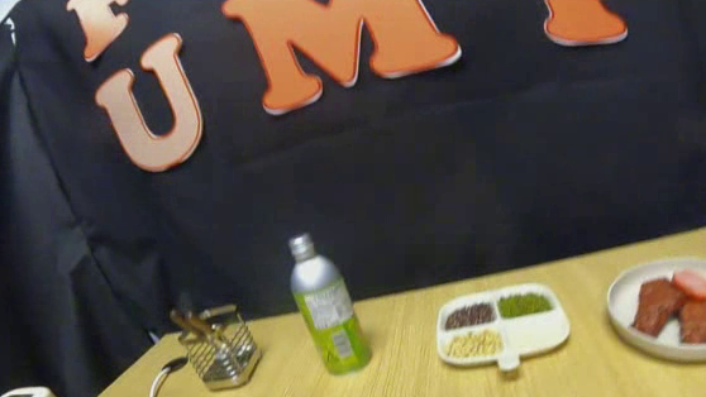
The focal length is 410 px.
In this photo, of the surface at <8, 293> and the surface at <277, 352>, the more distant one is the surface at <8, 293>.
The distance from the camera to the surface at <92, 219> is 101.5 cm.
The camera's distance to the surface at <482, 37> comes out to 62.4 cm.
